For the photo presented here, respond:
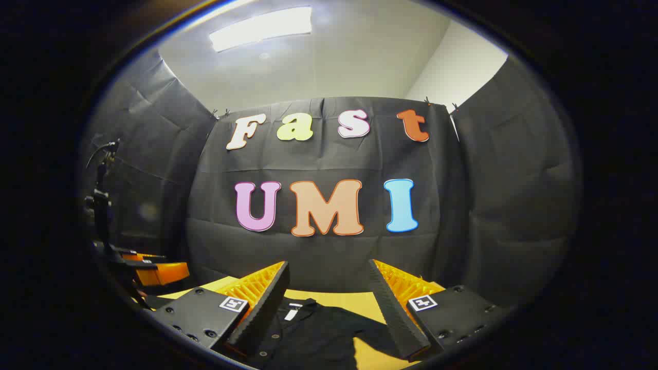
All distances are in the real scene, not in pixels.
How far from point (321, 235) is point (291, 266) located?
23.6cm

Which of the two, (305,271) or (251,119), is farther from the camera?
(251,119)

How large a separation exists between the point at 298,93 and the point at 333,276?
8.854ft

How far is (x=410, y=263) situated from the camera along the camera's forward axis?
681mm

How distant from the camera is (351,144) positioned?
0.88 meters

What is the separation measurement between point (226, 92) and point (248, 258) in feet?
8.78

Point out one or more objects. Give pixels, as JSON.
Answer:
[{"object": "short sleeve", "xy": [367, 329]}]

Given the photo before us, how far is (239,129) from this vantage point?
102.1 centimetres

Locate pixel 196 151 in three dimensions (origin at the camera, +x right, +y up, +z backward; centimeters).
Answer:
(-100.8, 43.9, -97.9)

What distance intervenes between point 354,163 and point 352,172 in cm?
6.4

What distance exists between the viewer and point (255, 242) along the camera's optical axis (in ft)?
2.66

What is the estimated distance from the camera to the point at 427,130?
0.85 metres

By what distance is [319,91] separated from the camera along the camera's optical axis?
2.09 metres

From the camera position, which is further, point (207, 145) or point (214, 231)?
point (207, 145)

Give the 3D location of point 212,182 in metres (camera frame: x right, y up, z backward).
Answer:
(-0.750, 0.143, -0.940)

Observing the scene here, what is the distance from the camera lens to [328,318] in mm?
445

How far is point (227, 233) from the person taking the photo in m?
0.84

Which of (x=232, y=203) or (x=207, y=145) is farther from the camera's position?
(x=207, y=145)
